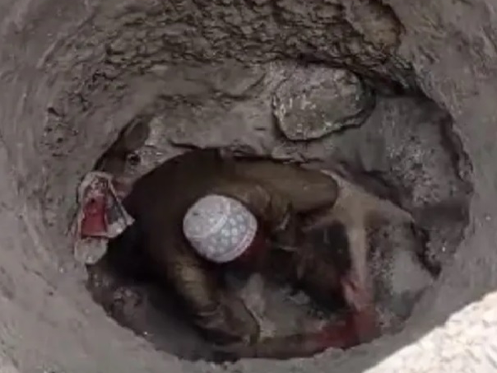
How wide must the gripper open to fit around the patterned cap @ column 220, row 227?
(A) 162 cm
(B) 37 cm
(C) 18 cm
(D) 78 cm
(C)
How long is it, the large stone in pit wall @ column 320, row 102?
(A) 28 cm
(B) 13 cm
(A)
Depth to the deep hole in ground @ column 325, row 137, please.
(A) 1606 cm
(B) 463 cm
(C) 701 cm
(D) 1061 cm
(B)
